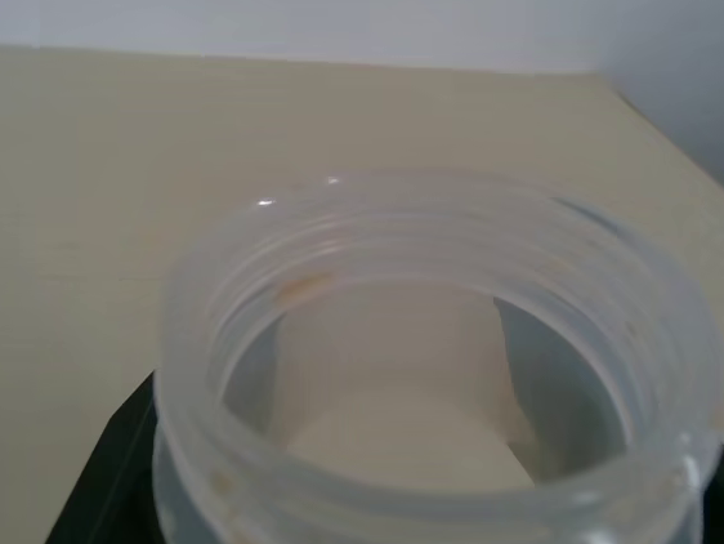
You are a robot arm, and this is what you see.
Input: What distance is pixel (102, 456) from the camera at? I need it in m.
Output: It's about 0.07 meters away.
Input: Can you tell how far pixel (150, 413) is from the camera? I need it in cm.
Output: The camera is 8 centimeters from pixel (150, 413).
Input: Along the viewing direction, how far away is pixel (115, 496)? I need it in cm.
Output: It's roughly 6 centimeters from the lens.
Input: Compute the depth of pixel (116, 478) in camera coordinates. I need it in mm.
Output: It's about 64 millimeters away.
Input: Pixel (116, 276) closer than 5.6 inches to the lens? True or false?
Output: False.
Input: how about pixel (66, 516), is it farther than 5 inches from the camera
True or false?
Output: False.
